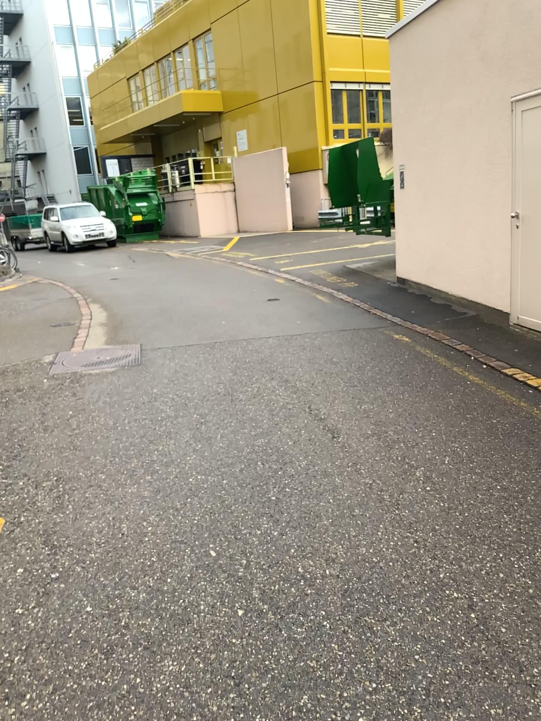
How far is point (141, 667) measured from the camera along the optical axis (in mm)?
2020

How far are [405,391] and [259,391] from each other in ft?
3.61

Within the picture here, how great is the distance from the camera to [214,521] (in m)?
2.87

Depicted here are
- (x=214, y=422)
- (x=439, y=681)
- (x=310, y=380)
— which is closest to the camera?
(x=439, y=681)

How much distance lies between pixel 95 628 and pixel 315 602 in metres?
0.82

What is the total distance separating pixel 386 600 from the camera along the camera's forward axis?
2.27 meters

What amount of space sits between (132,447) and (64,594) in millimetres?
1382

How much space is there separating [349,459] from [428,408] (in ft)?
3.20

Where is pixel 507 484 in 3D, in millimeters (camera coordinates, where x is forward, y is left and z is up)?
(3070, -1213, -673)

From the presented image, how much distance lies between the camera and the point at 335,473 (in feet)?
10.8

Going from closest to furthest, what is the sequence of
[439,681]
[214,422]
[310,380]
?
[439,681], [214,422], [310,380]

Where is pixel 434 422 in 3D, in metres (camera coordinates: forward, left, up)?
(3.91, -1.07, -0.45)

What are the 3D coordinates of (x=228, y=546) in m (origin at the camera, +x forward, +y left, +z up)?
(2.66, 0.18, -0.86)

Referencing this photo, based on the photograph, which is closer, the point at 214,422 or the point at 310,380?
the point at 214,422

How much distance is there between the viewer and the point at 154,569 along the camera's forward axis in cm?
253

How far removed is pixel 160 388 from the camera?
4770mm

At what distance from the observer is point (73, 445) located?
3832 mm

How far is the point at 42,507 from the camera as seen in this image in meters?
3.08

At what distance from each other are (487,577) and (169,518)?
4.75 ft

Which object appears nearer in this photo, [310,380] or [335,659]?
[335,659]

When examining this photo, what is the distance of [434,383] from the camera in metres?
4.64

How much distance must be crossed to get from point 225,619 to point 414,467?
4.90 ft

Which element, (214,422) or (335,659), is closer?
(335,659)
